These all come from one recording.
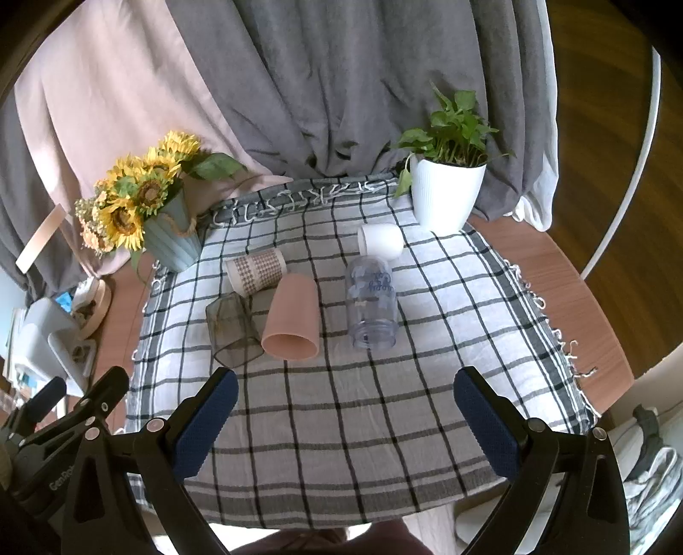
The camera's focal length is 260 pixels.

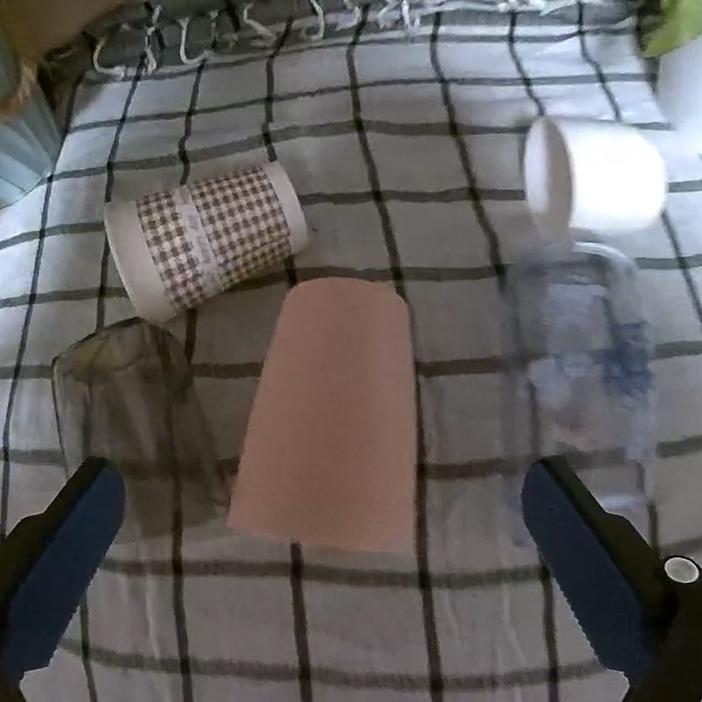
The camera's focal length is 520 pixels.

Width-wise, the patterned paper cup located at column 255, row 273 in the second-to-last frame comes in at 6 centimetres.
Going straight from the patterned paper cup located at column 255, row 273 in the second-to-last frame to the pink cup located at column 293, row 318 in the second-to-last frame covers 12 centimetres.
